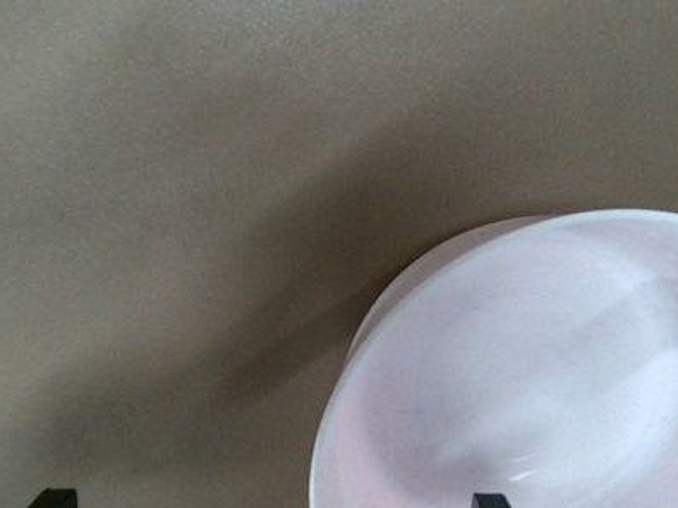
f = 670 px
How far into the scene is the surface at (79, 28), counting from the camera in centimeters? Round it.
15 cm
Is a pale pink bowl visible?
yes
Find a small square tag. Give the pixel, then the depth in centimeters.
I can't spot any small square tag.
